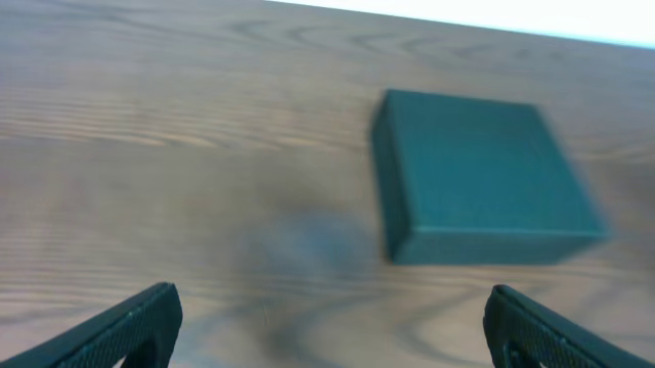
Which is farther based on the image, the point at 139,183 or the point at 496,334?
the point at 139,183

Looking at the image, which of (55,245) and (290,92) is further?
(290,92)

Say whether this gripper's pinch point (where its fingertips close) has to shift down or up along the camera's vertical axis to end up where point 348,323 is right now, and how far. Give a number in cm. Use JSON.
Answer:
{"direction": "down", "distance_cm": 9.5}

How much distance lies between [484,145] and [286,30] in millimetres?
375

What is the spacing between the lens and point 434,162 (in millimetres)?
325

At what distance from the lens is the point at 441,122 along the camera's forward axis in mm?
359

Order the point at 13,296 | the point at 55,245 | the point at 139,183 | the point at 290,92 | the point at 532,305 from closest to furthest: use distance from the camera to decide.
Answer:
the point at 532,305, the point at 13,296, the point at 55,245, the point at 139,183, the point at 290,92

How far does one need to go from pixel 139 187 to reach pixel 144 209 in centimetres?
2.8

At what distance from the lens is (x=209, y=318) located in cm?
29.0

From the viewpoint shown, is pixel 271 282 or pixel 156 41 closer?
pixel 271 282

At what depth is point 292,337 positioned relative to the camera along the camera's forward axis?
29.3 cm

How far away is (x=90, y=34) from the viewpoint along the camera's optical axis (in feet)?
1.519

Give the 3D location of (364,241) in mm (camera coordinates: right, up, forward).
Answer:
(37, -61, 357)

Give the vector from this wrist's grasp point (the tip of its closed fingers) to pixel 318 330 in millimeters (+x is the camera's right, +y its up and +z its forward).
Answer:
(-9, -99, 205)

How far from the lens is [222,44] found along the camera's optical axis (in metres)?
0.499

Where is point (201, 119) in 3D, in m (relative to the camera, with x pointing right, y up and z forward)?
(-0.160, 0.082, 0.412)

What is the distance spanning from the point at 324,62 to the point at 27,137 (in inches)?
15.12

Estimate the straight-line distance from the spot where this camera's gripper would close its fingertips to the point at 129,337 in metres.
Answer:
0.049

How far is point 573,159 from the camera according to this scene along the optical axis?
490mm

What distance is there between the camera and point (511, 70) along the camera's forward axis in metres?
0.596

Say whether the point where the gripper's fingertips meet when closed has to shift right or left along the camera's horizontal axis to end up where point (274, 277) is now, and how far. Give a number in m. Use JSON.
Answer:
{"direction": "left", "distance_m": 0.052}

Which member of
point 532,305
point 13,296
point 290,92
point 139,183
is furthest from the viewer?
point 290,92

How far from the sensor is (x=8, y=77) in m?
0.398

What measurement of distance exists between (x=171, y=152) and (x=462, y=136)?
1.058 feet

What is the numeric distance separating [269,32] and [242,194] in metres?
0.310

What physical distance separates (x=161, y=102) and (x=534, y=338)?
450 mm

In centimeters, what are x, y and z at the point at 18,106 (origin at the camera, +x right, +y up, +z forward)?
(-35.7, 8.9, 37.7)
